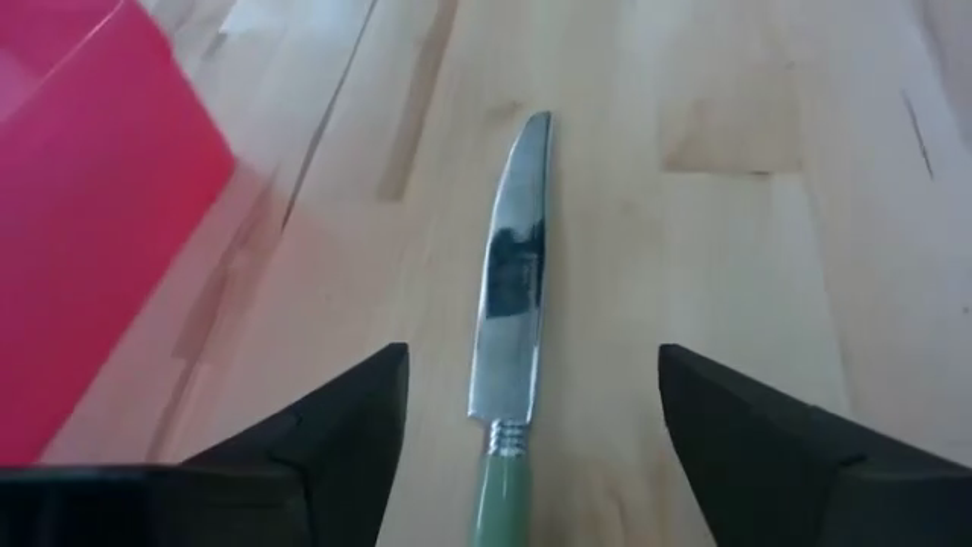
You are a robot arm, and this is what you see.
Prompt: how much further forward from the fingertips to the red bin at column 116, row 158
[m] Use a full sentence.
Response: The forward distance from the fingertips along the gripper's axis to the red bin at column 116, row 158 is 0.057 metres.

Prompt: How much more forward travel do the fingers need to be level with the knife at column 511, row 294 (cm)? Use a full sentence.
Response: Counting only the direction the gripper points, the knife at column 511, row 294 is ahead of the jaw tips by 3.7 centimetres.

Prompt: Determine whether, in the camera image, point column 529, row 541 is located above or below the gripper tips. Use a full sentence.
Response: In the camera image, point column 529, row 541 is below the gripper tips.

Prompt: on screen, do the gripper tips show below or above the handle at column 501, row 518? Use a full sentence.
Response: The gripper tips appear above the handle at column 501, row 518 in the 2D image.

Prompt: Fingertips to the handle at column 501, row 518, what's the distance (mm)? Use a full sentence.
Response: The distance separating the handle at column 501, row 518 from the fingertips is 40 millimetres.

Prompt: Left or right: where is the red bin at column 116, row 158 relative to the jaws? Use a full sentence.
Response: To grasp the red bin at column 116, row 158, the jaws have to slide left.

